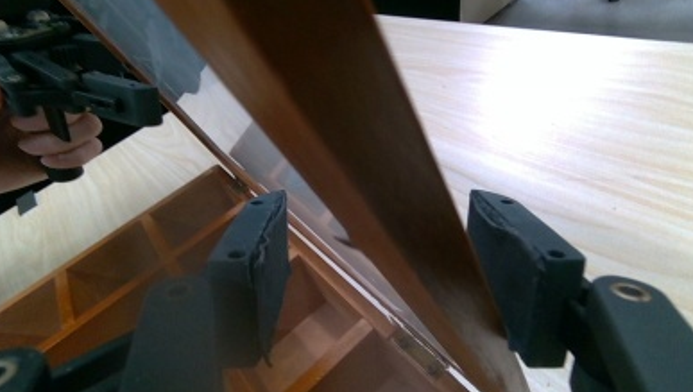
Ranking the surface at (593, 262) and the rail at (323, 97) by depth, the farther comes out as the surface at (593, 262).
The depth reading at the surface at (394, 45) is 496 mm.
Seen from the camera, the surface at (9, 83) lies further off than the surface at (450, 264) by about 119 mm.
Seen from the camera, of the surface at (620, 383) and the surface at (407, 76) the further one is the surface at (407, 76).
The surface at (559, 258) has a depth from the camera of 73 mm.
